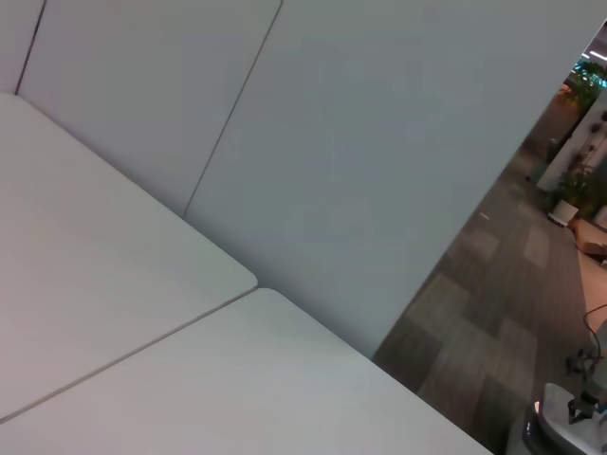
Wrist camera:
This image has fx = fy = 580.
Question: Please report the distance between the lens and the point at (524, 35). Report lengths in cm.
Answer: The camera is 69.2 cm from the point at (524, 35).

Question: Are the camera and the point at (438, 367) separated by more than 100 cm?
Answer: yes

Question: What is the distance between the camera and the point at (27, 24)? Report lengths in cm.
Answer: Close to 98.9 cm.

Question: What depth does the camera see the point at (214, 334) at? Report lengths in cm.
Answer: It's about 71.9 cm away.

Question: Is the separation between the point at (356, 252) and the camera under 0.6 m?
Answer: no

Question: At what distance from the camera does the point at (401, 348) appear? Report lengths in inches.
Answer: About 92.2 in from the camera.

